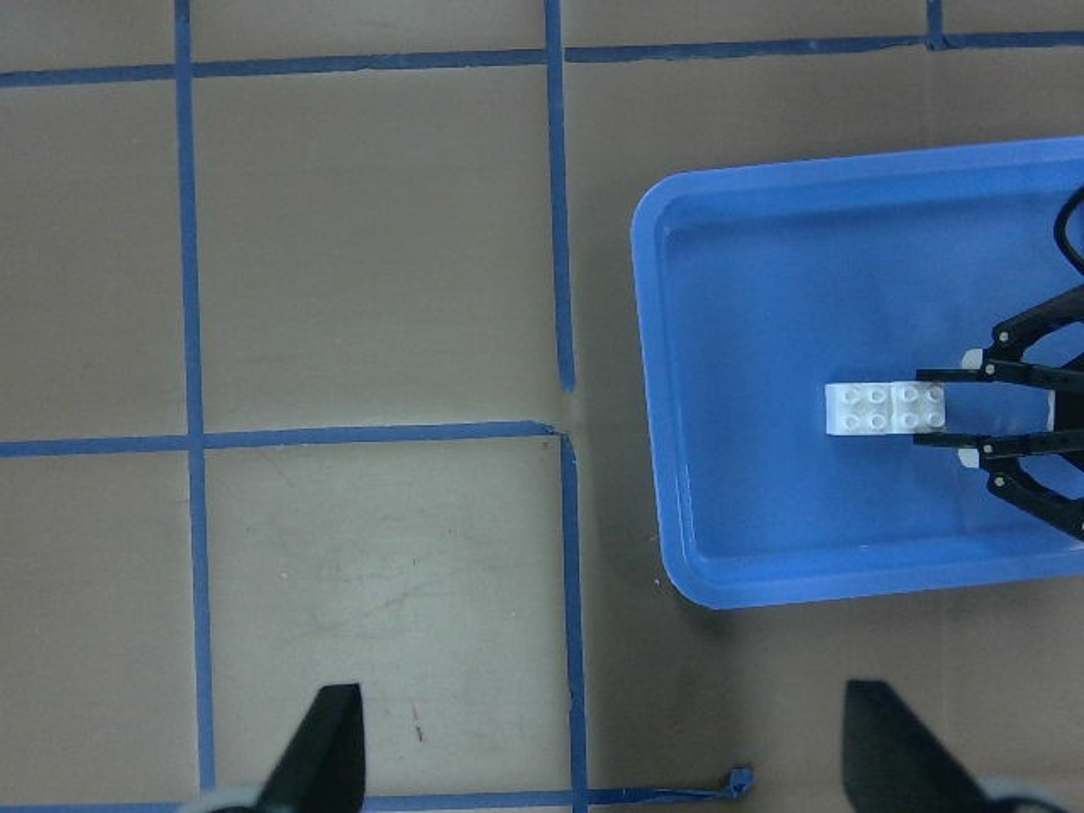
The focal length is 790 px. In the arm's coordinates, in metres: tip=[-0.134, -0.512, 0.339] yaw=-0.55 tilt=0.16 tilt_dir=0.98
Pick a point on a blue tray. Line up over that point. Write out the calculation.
Blue tray: at (791, 278)
Going straight down, the gripper lands at: (568, 521)
Error right in the picture ≈ 0.147 m
Error up in the picture ≈ 0.154 m
Picture right, in the arm's axes = (cos(yaw), sin(yaw)) = (cos(-0.55), sin(-0.55)) = (0.853, -0.523)
Picture up, in the arm's axes = (-sin(yaw), cos(yaw)) = (0.523, 0.853)
Move = error right · picture right + error up · picture up = 0.147 · (0.853, -0.523) + 0.154 · (0.523, 0.853) = (0.206, 0.054) m
Goal = tip + move = (-0.134, -0.512) + (0.206, 0.054) = (0.072, -0.458) m
Length of the move = √(0.206² + 0.054²) = 0.213 m
Lined up already (within 0.02 m)? 0.213 ≥ 0.02, so no
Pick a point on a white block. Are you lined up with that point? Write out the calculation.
White block: at (878, 407)
Going straight down, the gripper lands at: (568, 521)
Error right in the picture ≈ 0.192 m
Error up in the picture ≈ 0.069 m
Picture right, in the arm's axes = (cos(yaw), sin(yaw)) = (cos(-0.55), sin(-0.55)) = (0.853, -0.523)
Picture up, in the arm's axes = (-sin(yaw), cos(yaw)) = (0.523, 0.853)
Move = error right · picture right + error up · picture up = 0.192 · (0.853, -0.523) + 0.069 · (0.523, 0.853) = (0.200, -0.042) m
Goal = tip + move = (-0.134, -0.512) + (0.200, -0.042) = (0.066, -0.554) m
Length of the move = √(0.200² + (-0.042)²) = 0.204 m
Lined up (within 0.02 m)? 0.204 ≥ 0.02, so no
